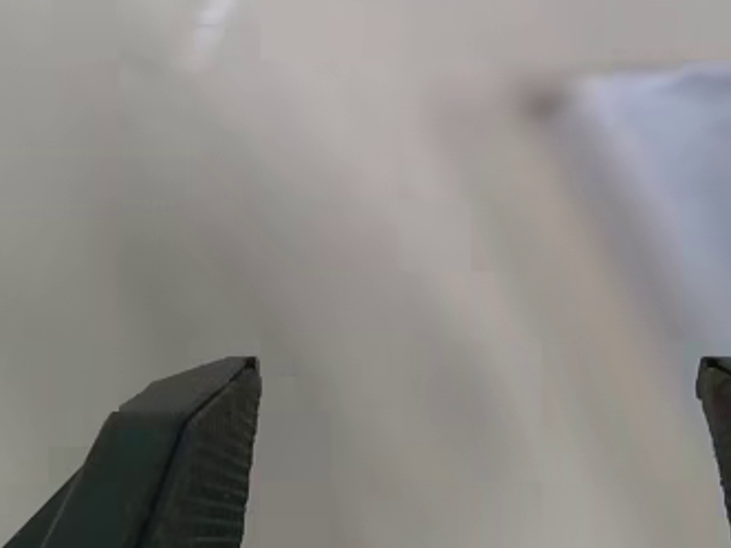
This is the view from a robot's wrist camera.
| point [243, 192] camera distance | 18.7 cm |
| point [538, 223] distance from viewpoint | 21.4 cm |
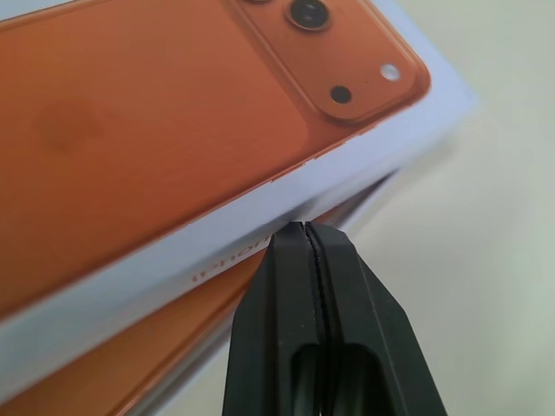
| point [200, 208] camera distance | 8.7 cm |
| point [293, 151] distance from viewpoint | 9.7 cm |
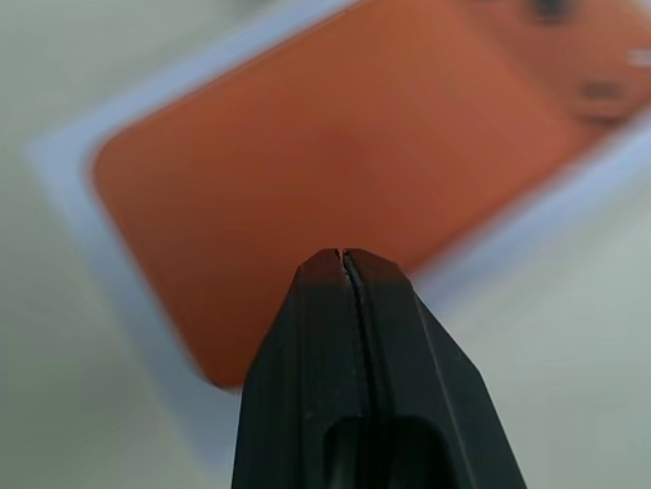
| point [419, 363] camera distance | 6.4 cm |
| point [481, 13] distance from viewpoint | 13.4 cm |
